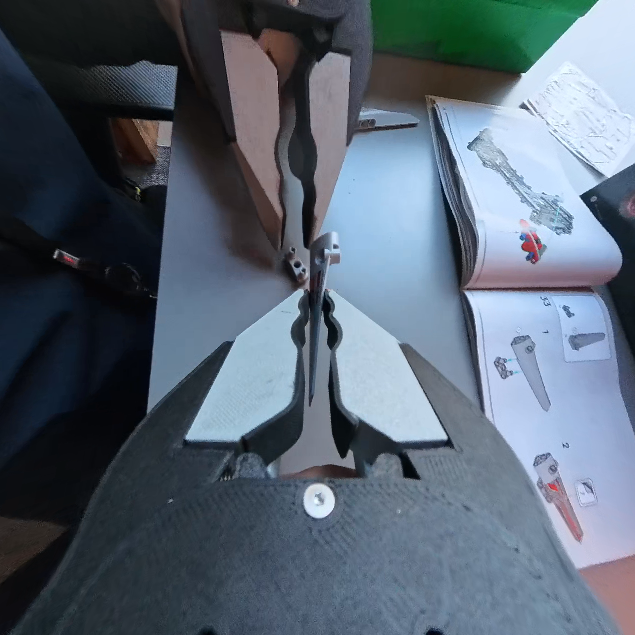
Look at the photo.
Operator: From where the camera stands, is the point at (x=508, y=428) or the point at (x=377, y=422) closer?
A) the point at (x=508, y=428)
B) the point at (x=377, y=422)
Robot: B)
Operator: From where the camera stands, is the point at (x=271, y=282) or the point at (x=166, y=432) closer?
A) the point at (x=271, y=282)
B) the point at (x=166, y=432)
Robot: B)
Operator: From where the camera stands, is the point at (x=588, y=60) or the point at (x=13, y=138) closer?
A) the point at (x=588, y=60)
B) the point at (x=13, y=138)
Robot: B)
Operator: From this vantage point, how far off is the point at (x=509, y=229)?
A) 200mm
B) 136mm
Robot: A)
